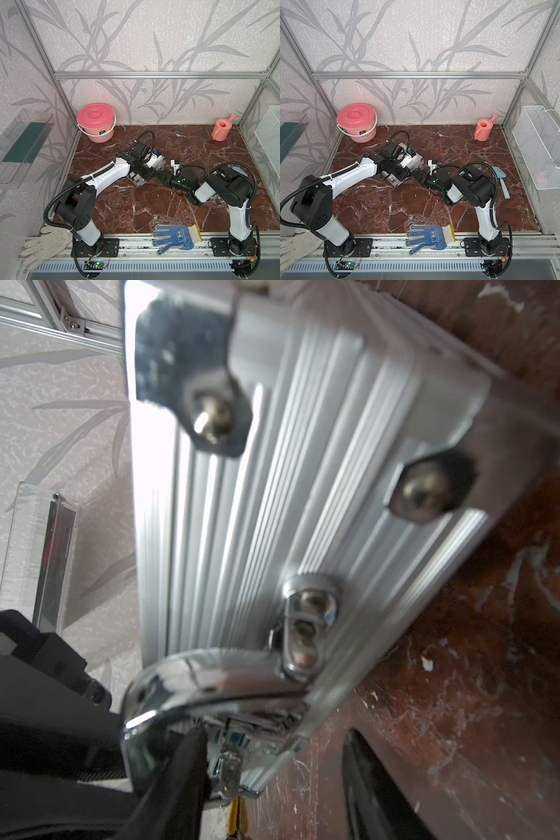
hand lined up w/ the small chrome latch at (x=227, y=770) to within 0.039 m?
yep

